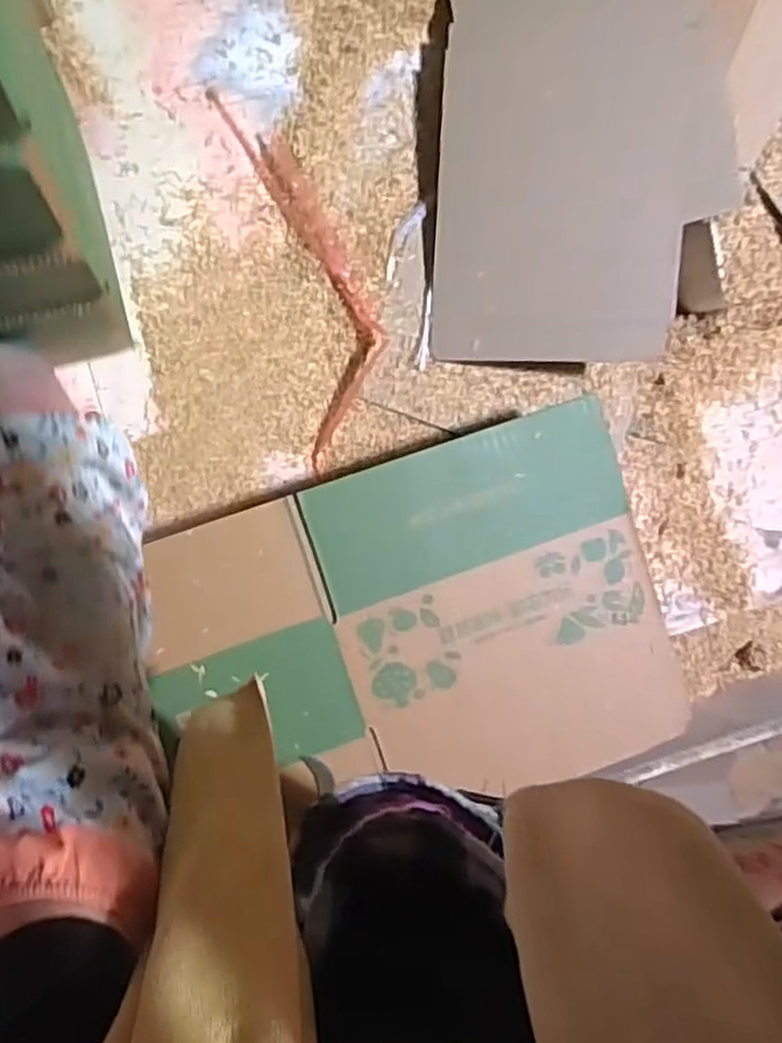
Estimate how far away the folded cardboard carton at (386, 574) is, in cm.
55.0
